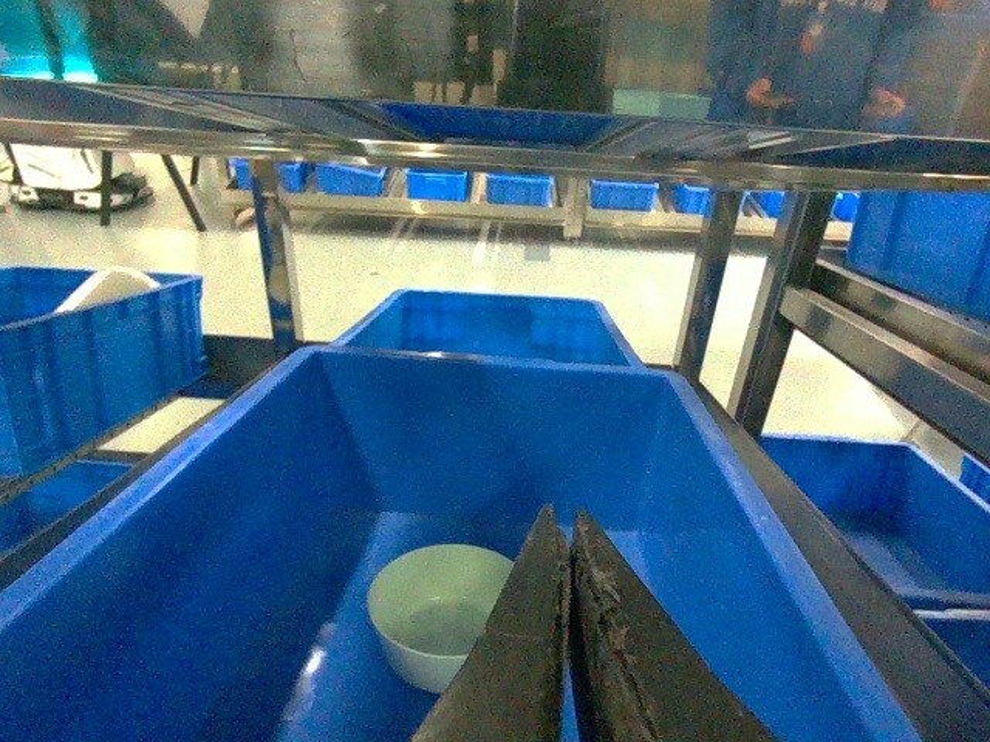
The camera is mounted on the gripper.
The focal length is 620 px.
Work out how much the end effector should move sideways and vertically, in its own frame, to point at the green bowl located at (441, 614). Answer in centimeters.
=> Shift 6.4 cm left and 33.0 cm down.
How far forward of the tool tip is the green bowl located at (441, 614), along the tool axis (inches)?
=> Approx. 9.8 in.
